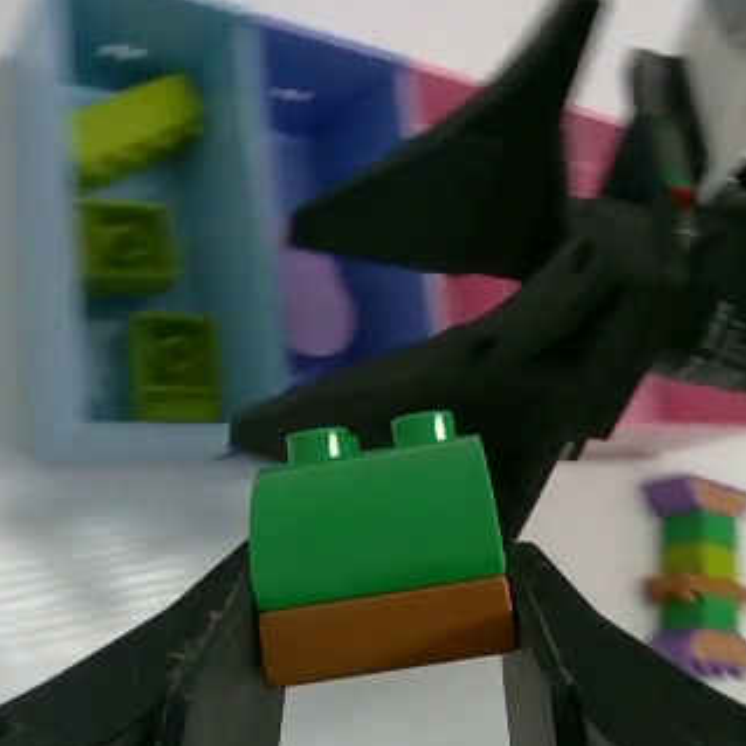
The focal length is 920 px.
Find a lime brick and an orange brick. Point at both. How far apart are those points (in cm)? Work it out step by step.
Lime brick: at (398, 517), depth ≈ 12.3 cm
Orange brick: at (440, 623), depth ≈ 11.8 cm
Gap in the image plane ≈ 1.4 cm
Depth gap = 12.3 − 11.8 = 0.5 cm
Straight-line distance = √(gap in the image plane² + depth gap²) = √(1.4² + 0.5²) = 1.5 cm
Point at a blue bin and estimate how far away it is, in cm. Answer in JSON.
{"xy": [108, 31], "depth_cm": 34.9}
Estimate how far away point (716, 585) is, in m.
0.518
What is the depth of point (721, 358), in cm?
24.0
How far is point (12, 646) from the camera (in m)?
0.327
